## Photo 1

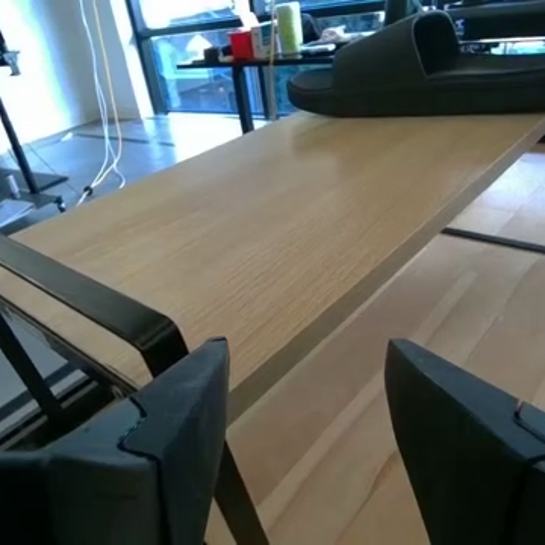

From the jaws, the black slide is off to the right as seen in the photo.
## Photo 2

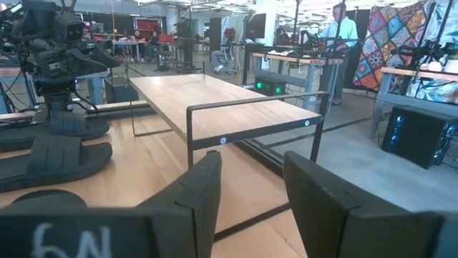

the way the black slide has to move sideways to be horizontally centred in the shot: right.
